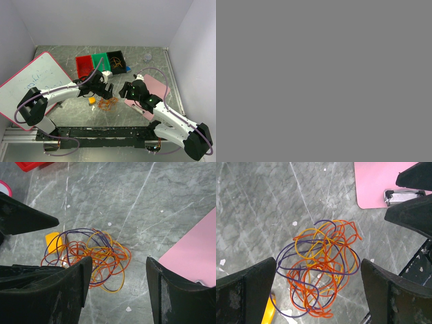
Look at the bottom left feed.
How far apart are the jaw tips and the small yellow block at pixel (53,241) in mm? Use a full sentence.
Answer:
The small yellow block at pixel (53,241) lies roughly 219 mm from the fingertips.
